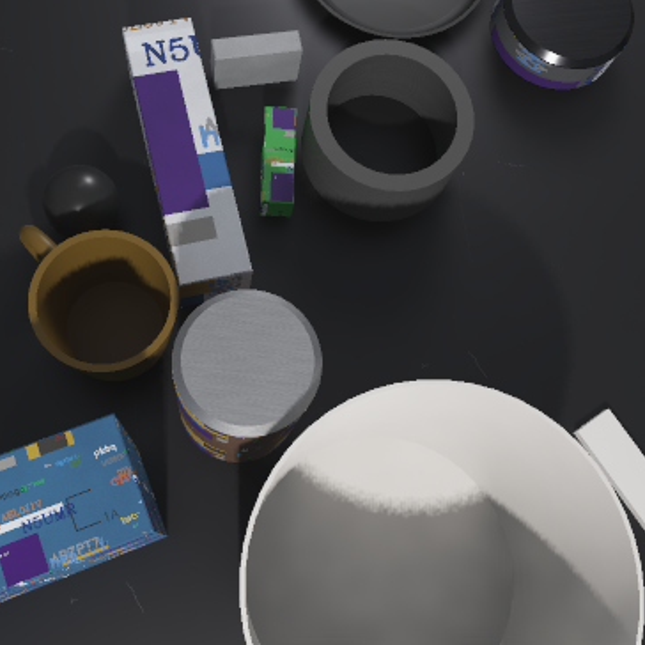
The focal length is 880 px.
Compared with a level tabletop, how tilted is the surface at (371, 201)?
90°
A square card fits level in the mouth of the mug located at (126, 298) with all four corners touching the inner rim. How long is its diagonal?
7 cm
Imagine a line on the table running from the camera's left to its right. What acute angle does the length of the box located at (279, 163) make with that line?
89°
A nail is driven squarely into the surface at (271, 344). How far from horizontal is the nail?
90°
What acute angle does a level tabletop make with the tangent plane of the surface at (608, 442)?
0°
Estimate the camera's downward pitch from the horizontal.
74°
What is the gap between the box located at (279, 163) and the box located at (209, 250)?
2 cm
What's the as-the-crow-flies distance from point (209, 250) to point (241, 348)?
10 cm
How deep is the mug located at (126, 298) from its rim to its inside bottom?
6 cm
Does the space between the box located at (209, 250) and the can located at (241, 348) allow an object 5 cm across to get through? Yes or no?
No
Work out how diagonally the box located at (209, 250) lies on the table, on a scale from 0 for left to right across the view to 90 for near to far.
76°
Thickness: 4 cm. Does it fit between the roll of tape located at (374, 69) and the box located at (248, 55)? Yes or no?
No
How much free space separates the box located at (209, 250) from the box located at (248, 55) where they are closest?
1 cm
